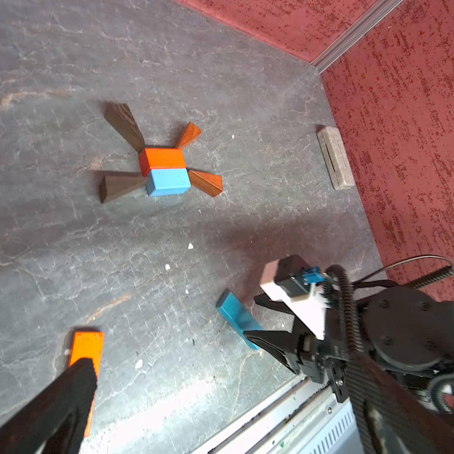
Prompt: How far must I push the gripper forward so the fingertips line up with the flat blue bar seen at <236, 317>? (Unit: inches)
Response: 8.8 in

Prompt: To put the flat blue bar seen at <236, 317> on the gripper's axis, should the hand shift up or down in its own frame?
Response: down

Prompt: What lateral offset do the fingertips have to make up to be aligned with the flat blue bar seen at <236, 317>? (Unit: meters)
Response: right: 0.022 m

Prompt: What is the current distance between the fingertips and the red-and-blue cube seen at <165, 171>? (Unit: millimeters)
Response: 310 mm

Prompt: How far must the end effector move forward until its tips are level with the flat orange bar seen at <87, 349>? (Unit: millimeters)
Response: 124 mm

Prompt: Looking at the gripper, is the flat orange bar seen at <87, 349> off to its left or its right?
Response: left

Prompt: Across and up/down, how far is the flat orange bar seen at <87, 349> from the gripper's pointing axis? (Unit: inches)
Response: left: 5.6 in, down: 5.8 in

